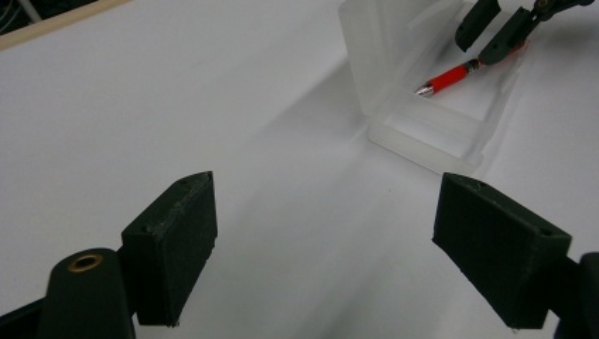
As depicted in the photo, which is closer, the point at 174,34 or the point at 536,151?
the point at 536,151

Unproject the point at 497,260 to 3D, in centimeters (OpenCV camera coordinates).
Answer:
(5.1, 2.3, 7.8)

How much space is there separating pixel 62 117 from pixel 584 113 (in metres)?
0.409

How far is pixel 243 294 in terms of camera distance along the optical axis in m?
0.159

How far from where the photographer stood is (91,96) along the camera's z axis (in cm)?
25.1

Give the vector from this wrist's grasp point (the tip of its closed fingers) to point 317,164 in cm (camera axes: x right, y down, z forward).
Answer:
(0.2, -1.1, 9.6)

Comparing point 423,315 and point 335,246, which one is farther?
point 335,246

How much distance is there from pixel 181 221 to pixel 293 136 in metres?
0.159

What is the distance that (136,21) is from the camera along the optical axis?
321mm

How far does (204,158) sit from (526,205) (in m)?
0.212

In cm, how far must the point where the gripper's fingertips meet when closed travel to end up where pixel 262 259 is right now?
7.7

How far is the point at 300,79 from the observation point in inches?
10.39

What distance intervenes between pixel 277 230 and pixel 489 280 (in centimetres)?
11.9

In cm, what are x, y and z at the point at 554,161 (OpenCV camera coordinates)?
(17.8, -0.6, 21.2)

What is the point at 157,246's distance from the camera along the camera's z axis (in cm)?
6.3

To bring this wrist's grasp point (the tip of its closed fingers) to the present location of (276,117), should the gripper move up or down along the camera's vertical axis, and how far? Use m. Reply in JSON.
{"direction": "up", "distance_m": 0.047}

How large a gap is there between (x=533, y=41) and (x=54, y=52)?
0.466 m

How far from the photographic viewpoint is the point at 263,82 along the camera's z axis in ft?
0.859

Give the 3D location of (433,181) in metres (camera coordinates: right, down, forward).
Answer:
(0.088, 0.008, 0.202)

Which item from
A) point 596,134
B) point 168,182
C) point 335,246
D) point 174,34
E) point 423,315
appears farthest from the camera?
point 174,34

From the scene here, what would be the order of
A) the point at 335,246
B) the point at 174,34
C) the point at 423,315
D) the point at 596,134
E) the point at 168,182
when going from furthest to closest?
the point at 174,34 > the point at 596,134 > the point at 168,182 > the point at 335,246 > the point at 423,315

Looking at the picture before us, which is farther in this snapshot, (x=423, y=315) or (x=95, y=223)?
(x=95, y=223)

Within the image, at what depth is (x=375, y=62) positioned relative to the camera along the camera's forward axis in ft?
0.688

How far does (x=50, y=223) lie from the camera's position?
18.3 centimetres

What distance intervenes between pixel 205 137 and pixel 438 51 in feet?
0.753

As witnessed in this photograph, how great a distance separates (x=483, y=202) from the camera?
82 mm

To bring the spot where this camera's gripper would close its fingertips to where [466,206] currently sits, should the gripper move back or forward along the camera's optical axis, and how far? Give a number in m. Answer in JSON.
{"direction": "back", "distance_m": 0.026}
